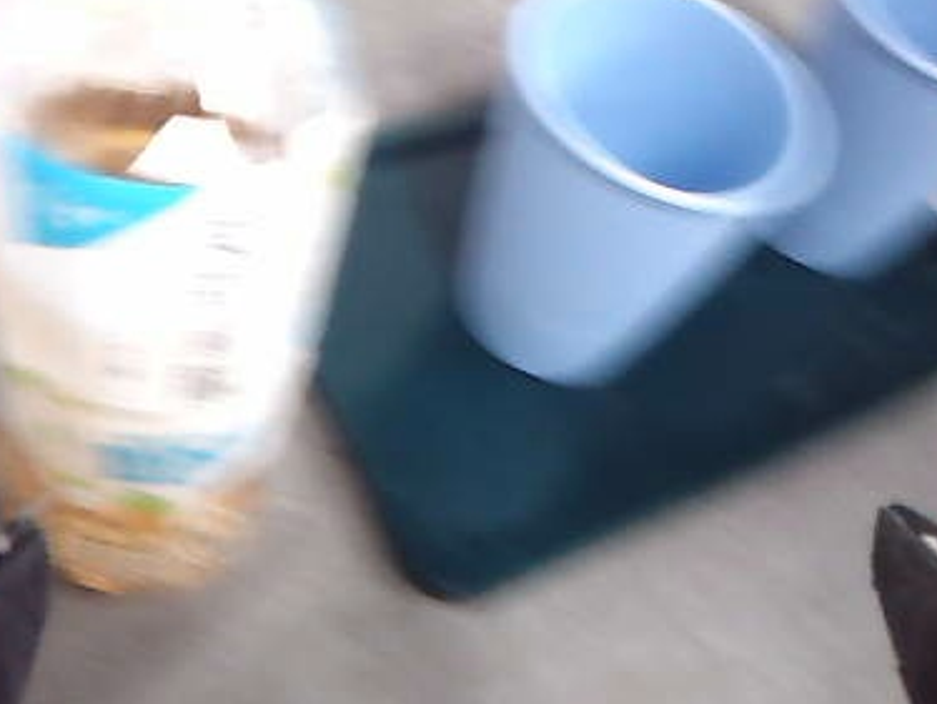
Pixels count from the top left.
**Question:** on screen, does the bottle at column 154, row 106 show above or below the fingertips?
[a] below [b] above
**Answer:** b

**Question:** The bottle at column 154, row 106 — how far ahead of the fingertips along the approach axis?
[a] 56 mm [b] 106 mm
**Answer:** a

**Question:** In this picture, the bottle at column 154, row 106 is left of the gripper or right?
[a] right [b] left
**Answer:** b

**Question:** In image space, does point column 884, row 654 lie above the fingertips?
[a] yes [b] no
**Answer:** b

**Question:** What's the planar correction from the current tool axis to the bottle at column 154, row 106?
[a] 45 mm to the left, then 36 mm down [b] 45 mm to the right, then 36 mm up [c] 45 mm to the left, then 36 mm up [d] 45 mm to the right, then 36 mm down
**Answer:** c

